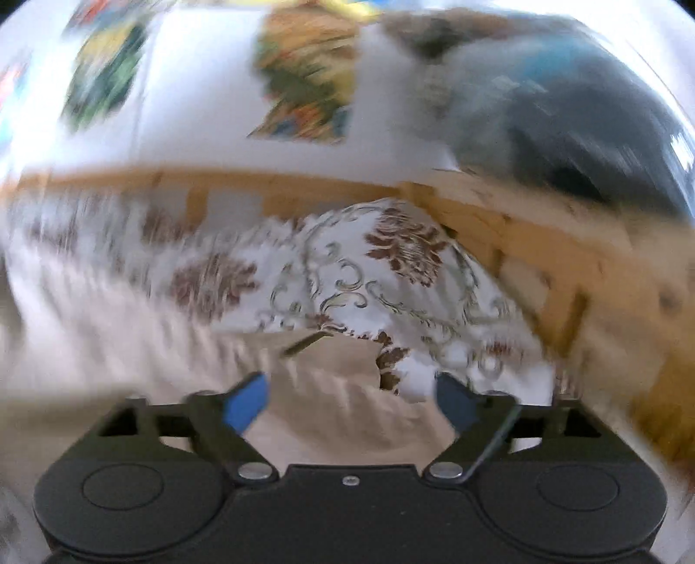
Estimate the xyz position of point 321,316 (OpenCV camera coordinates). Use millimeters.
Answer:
(-39, 23, 416)

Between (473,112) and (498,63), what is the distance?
3.86 inches

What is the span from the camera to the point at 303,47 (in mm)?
623

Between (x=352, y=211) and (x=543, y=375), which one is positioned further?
(x=352, y=211)

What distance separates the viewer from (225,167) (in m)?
0.705

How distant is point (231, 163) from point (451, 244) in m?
0.548

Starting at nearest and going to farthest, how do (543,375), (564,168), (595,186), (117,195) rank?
1. (543,375)
2. (595,186)
3. (564,168)
4. (117,195)

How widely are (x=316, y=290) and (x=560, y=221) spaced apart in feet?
1.180

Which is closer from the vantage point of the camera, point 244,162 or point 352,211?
point 352,211

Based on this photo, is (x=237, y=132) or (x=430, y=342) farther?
(x=237, y=132)

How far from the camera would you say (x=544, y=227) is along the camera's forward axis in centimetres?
38.4

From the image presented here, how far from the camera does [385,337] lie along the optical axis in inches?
14.69

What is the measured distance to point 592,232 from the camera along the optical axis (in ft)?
1.029

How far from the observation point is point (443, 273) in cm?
53.4

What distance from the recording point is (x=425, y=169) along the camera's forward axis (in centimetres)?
80.0

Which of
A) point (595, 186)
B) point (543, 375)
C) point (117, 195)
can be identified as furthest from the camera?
point (117, 195)

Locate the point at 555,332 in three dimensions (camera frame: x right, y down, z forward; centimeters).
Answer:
(25.4, 4.2, 34.7)

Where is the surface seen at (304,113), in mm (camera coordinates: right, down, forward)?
(-116, -456, 697)

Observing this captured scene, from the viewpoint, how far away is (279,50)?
0.615 m

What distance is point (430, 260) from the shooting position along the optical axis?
54.7 centimetres

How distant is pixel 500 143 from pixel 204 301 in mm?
500

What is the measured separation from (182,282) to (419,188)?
561mm

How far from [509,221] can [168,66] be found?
859 millimetres
